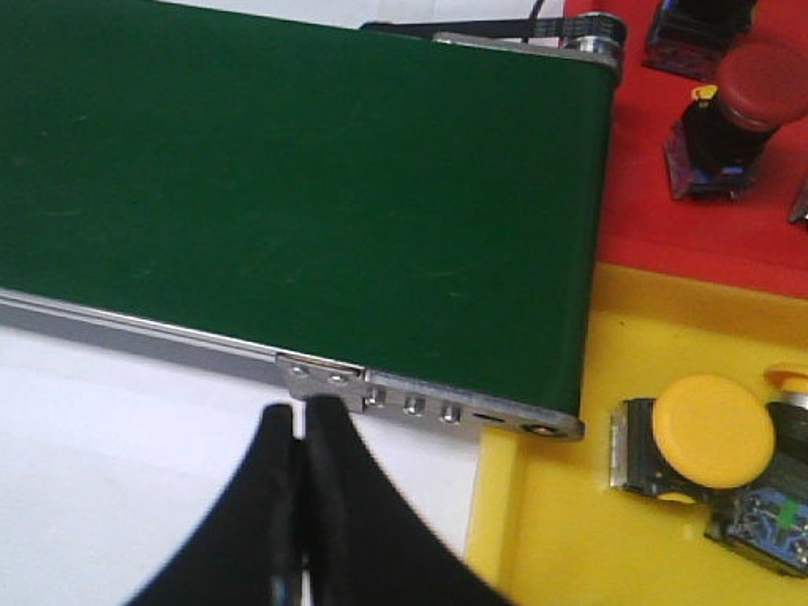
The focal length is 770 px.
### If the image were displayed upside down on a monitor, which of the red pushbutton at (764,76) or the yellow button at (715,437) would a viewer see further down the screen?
the red pushbutton

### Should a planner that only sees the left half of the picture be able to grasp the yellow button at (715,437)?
no

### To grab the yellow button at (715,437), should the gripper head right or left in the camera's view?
right

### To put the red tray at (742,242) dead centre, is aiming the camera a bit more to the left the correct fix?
no

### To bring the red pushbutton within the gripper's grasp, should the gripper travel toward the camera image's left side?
no

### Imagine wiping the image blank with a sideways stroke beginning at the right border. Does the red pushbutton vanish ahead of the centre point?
yes

